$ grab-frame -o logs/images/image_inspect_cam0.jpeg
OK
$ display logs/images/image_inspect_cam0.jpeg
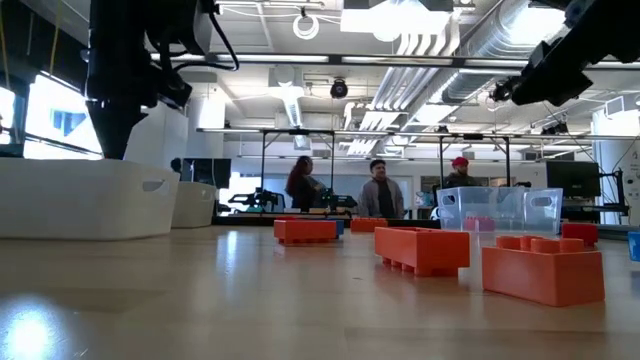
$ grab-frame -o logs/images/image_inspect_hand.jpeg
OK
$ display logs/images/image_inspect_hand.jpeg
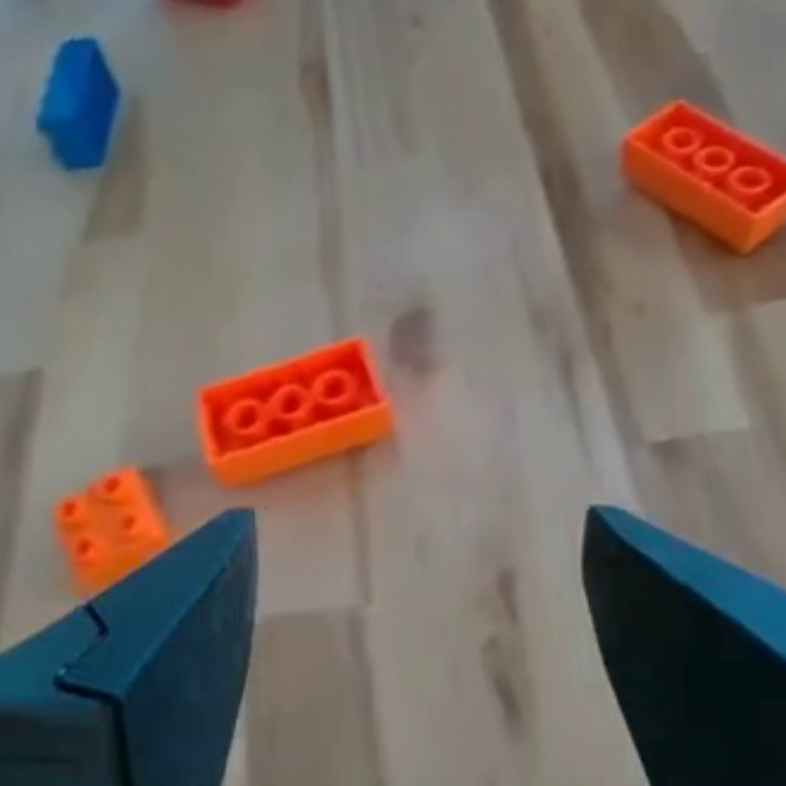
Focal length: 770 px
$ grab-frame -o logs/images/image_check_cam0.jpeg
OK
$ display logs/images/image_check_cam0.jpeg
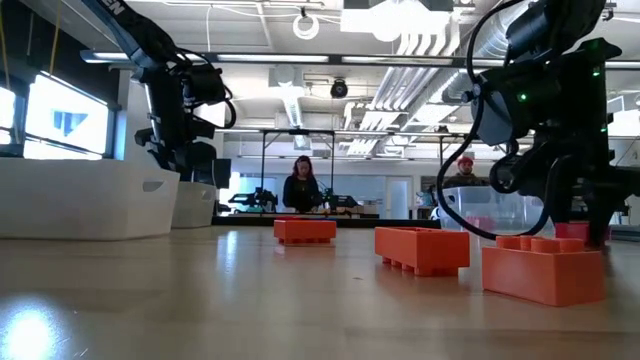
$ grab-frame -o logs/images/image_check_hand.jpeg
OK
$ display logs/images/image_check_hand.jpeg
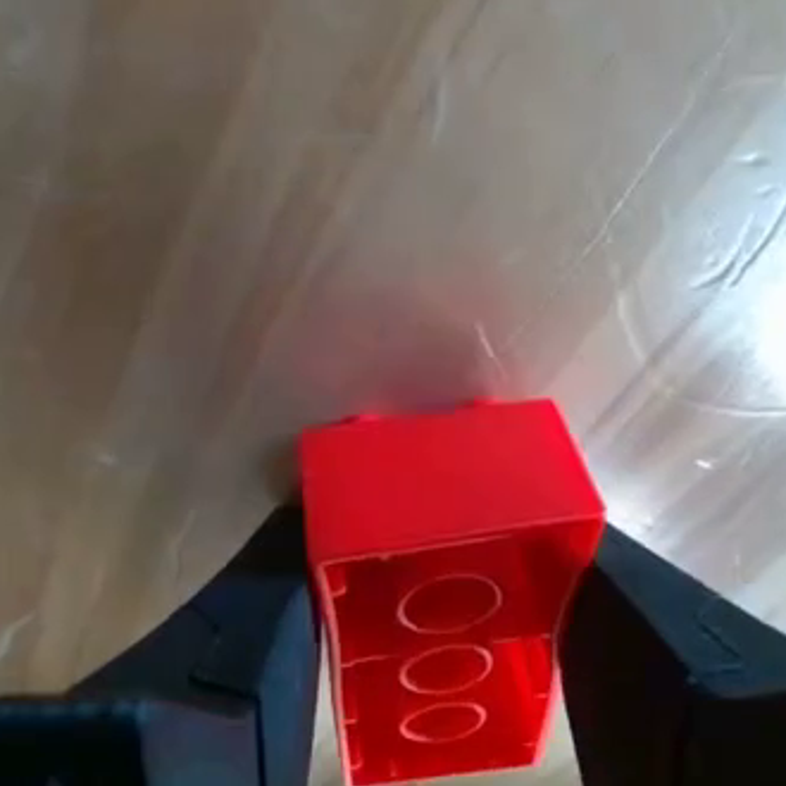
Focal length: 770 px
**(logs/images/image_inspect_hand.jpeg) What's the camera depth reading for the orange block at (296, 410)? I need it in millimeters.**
It's roughly 270 mm from the lens.

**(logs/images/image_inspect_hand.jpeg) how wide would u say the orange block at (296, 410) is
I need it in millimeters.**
Roughly 37 mm.

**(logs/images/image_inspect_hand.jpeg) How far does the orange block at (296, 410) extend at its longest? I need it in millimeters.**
Looks like 64 mm.

